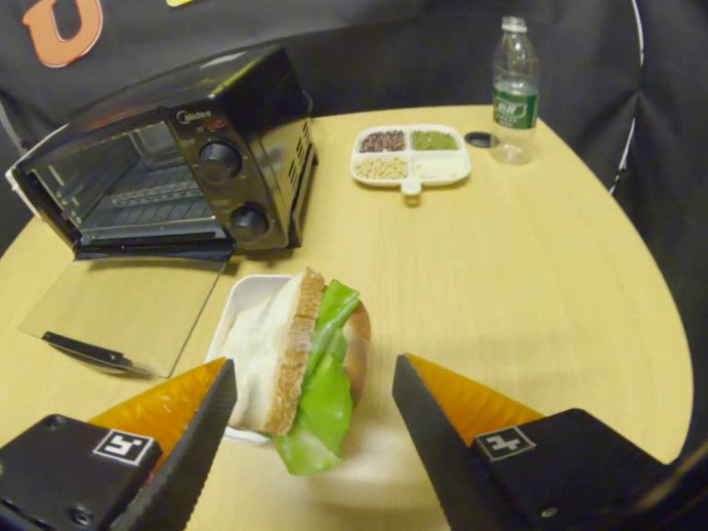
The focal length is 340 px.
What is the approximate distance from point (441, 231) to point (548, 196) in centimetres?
15.8

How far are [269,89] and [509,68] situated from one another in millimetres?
279

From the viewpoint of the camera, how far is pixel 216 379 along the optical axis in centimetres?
12.0

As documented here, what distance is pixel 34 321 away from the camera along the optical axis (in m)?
0.305

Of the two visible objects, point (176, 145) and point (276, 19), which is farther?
point (276, 19)

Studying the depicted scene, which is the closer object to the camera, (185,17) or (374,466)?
(374,466)

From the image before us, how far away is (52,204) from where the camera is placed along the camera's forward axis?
286mm

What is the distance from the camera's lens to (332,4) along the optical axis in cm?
43.4

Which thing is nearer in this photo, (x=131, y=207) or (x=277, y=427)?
(x=277, y=427)

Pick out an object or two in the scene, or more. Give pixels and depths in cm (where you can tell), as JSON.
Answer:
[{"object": "round wooden table", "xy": [519, 268], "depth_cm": 28.5}, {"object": "white dish", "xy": [247, 299]}, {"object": "water bottle", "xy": [515, 100]}, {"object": "black electric oven", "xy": [181, 166]}]

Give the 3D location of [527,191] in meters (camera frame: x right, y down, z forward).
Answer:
(0.217, -0.096, 0.356)

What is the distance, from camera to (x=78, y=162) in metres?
0.322

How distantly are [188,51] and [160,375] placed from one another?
2.273 feet

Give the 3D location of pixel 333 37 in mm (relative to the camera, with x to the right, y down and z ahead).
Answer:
(-21, -498, 494)

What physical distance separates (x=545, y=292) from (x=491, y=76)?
0.562 m

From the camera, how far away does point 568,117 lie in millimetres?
592

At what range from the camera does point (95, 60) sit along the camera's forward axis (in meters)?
0.447

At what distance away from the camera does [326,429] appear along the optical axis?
0.445ft
